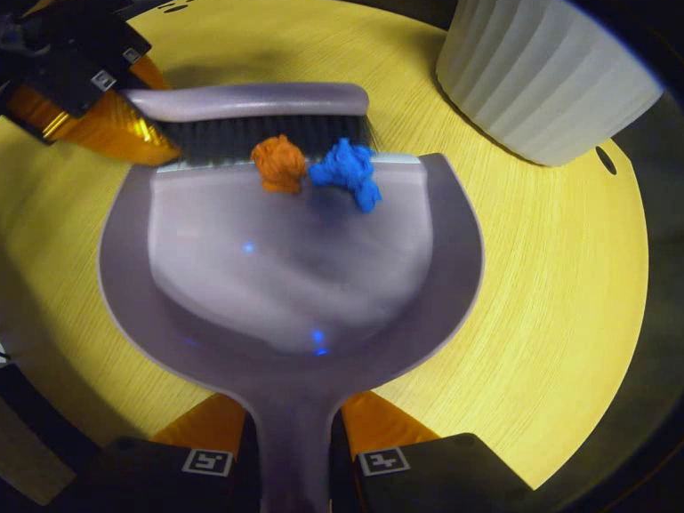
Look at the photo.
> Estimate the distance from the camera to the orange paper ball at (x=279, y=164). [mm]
Roughly 154 mm from the viewpoint.
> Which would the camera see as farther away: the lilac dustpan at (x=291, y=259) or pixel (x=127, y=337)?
My answer is the lilac dustpan at (x=291, y=259).
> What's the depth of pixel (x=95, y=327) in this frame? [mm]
It's 138 mm away.
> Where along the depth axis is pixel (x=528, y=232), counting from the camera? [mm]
197 mm from the camera.
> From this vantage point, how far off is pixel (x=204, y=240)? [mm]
About 165 mm.
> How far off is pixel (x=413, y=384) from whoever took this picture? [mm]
I'd estimate 158 mm.
